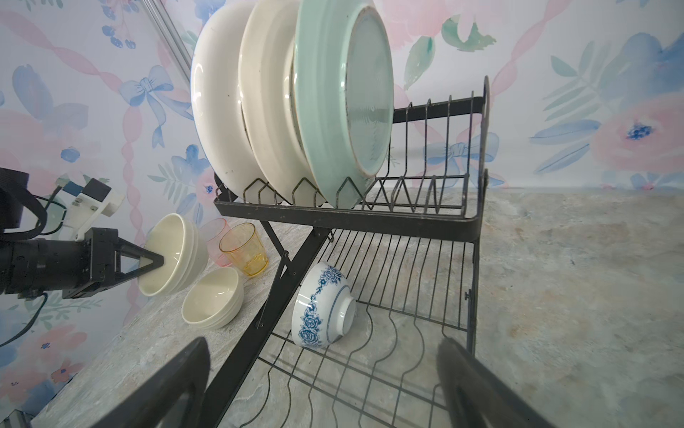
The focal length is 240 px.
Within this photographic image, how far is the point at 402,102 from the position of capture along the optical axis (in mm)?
515

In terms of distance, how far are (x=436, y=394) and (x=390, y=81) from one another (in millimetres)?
355

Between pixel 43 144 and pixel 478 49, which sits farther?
pixel 43 144

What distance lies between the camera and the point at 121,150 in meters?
0.592

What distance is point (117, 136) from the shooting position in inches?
22.92

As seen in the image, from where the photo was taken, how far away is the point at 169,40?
65.3 cm

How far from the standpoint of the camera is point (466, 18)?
395 mm

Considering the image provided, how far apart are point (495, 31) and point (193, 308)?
702 mm

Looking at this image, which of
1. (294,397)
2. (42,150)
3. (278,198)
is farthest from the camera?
(42,150)

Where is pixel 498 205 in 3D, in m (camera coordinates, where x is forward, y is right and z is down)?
(0.468, 0.343, -0.016)

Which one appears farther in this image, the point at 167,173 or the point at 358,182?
the point at 167,173

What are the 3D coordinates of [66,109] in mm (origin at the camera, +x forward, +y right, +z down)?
(506, -543, -209)

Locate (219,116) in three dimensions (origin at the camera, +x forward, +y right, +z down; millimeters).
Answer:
(216, -93, -82)

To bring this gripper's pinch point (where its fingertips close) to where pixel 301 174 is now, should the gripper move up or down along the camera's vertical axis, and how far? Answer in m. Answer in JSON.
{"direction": "up", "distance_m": 0.086}

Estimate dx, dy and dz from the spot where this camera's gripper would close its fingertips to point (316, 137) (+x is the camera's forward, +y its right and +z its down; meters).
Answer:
(0.079, -0.004, -0.102)

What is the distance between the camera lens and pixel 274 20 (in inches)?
7.38

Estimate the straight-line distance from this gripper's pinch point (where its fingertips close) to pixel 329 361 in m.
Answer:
0.298

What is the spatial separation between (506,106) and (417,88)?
6.38 inches

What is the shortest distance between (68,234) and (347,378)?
42.0 cm

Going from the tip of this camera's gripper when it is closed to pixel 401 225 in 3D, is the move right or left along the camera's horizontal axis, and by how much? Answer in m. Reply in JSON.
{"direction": "right", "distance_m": 0.056}

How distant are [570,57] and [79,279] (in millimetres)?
749

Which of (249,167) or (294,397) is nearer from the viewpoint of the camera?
(249,167)

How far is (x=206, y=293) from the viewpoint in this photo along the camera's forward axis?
0.499m

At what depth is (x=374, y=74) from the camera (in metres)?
0.245

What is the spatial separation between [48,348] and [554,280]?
3.081 feet

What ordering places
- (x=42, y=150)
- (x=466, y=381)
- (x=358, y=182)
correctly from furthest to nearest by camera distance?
1. (x=42, y=150)
2. (x=358, y=182)
3. (x=466, y=381)

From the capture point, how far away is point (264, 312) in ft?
1.204
